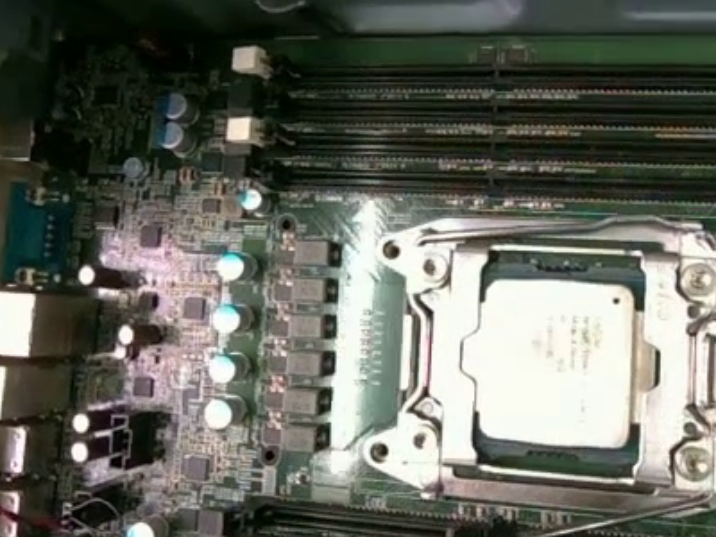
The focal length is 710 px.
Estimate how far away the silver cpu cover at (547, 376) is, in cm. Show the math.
Physical size ≈ 7.5 cm
Opposite edges: (545, 504), (551, 220)
Apparent size = sqrt((551 - 545)^2 + (504 - 220)^2) = 284 px
Depth = focal length * physical size / apparent size = 710 * 7.5 / 284 = 18.8 cm
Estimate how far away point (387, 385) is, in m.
0.197
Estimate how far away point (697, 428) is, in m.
0.178
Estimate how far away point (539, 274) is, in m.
0.189
